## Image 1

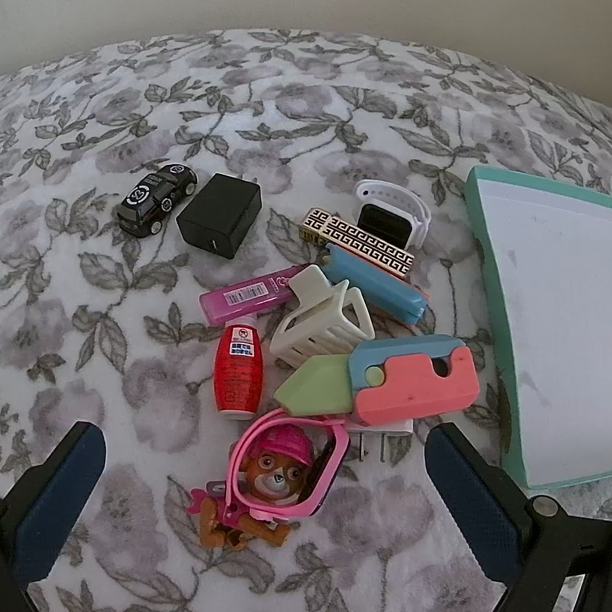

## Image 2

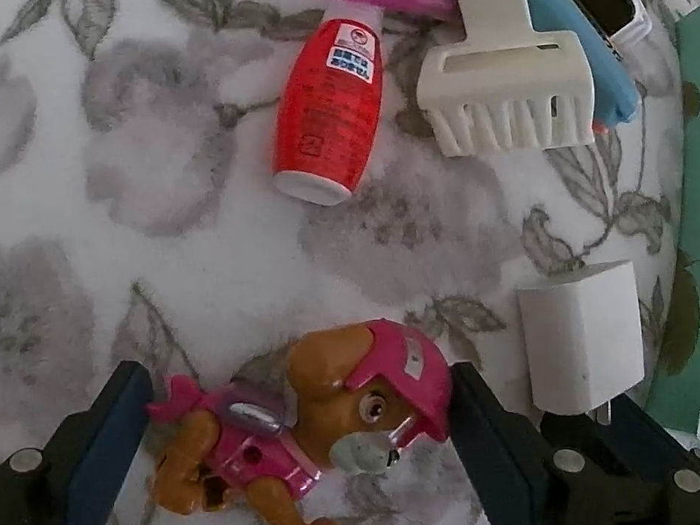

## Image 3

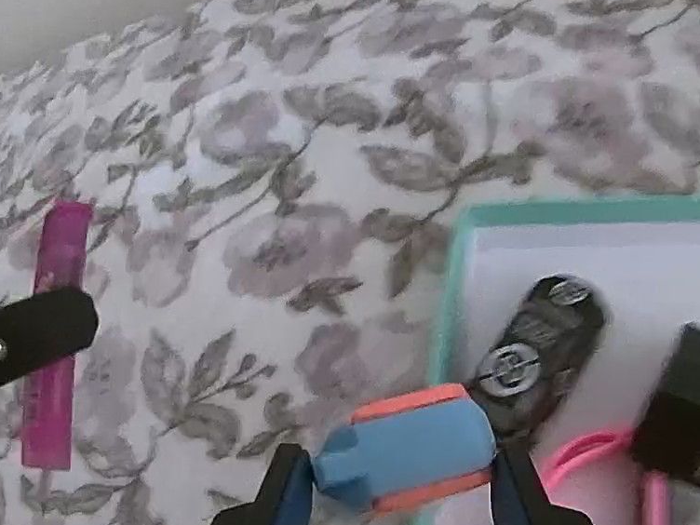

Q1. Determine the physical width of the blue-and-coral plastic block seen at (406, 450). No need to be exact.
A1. 24 mm, roughly.

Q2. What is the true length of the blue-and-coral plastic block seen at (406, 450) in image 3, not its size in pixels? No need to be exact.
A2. I'd put the blue-and-coral plastic block seen at (406, 450) in image 3 at 38 mm.

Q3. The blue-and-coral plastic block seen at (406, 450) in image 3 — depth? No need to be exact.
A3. I'd say 114 mm.

